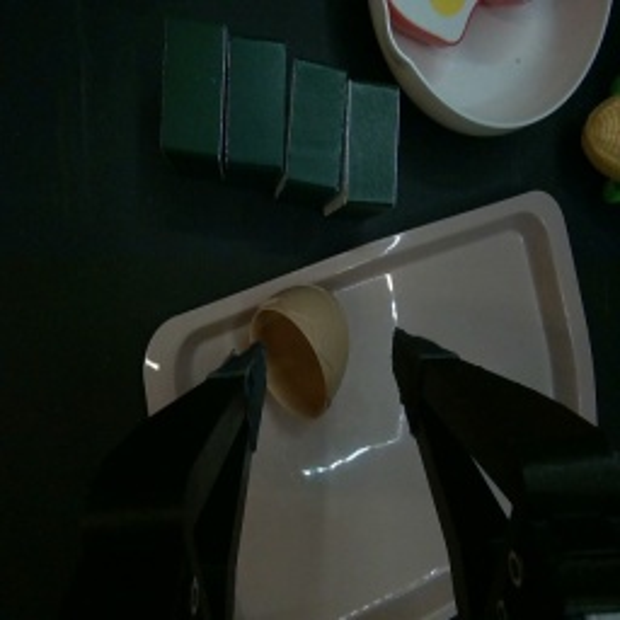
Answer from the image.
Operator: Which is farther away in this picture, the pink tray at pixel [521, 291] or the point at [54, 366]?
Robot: The pink tray at pixel [521, 291]
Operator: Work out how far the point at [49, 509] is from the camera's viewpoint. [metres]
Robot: 0.172 metres
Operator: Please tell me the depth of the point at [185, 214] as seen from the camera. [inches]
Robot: 7.2 inches
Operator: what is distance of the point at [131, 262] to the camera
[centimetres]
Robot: 17.8 centimetres
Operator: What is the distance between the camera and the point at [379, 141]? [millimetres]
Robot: 158 millimetres
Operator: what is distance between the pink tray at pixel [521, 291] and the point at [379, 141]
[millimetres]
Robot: 118 millimetres
